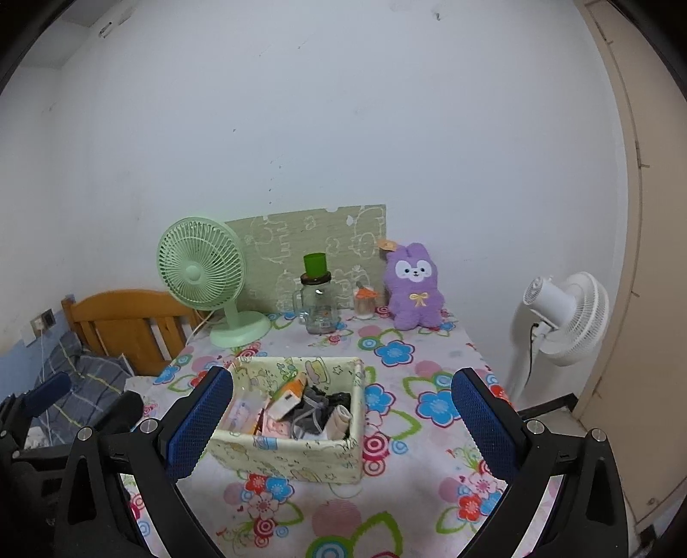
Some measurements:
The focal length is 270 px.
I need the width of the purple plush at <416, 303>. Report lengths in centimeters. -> Roughly 12 cm.
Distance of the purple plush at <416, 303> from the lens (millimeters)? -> 594 mm.
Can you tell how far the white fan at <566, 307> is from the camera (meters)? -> The white fan at <566, 307> sits about 0.54 m away.
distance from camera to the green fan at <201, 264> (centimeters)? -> 48 cm.
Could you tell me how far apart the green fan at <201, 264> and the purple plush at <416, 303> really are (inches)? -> I get 19 in.
